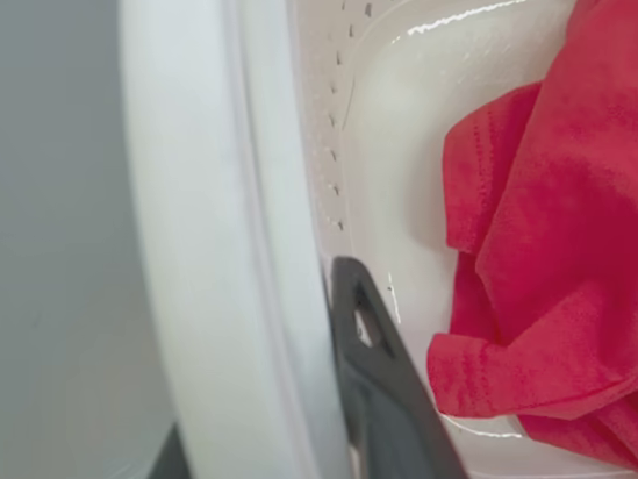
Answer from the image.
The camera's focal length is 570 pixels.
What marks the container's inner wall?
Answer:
Rows of small holes
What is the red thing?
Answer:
A piece of fabric, possibly clothing
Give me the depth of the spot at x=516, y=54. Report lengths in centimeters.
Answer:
~19.4 centimetres
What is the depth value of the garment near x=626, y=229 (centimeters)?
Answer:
~15.0 centimetres
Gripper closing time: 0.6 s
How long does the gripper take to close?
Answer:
The gripper takes 0.6 s to close.
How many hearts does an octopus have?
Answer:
Three
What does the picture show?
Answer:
A close view over the pale rim of a white container holding crumpled red cloth, with a dark gripper finger near the rim.
